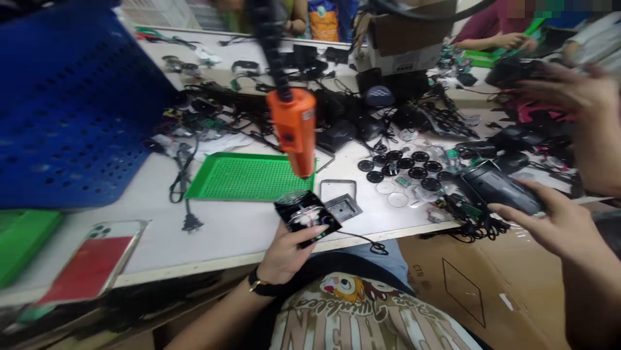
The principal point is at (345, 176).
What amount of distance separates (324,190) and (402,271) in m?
0.379

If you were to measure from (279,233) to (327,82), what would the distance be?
715 millimetres

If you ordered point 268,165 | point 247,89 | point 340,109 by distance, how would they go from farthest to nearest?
point 247,89
point 340,109
point 268,165

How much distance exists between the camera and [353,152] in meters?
0.456

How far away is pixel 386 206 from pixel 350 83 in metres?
0.682

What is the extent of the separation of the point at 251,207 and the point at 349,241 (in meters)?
0.228

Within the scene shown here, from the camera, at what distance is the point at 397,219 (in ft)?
1.186

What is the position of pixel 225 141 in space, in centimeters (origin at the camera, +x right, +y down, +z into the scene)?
(-31.7, -12.1, 41.1)

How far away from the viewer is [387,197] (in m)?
0.379

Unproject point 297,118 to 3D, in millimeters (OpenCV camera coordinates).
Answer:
(-37, -58, 118)

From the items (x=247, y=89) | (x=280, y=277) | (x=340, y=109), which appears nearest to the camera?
(x=280, y=277)

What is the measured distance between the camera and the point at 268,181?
37.2cm

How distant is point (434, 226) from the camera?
14.32 inches

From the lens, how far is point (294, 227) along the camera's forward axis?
25.0 centimetres

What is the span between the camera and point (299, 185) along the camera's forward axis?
377 mm

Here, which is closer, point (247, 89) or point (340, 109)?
point (340, 109)

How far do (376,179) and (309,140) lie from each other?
282mm

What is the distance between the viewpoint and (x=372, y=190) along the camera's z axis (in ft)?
1.290

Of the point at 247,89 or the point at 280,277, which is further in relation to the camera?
the point at 247,89

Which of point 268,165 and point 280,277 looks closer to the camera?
point 280,277

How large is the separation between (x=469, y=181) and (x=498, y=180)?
0.039 metres

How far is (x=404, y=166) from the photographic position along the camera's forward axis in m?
0.426

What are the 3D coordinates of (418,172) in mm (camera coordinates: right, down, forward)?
(185, -14, 403)
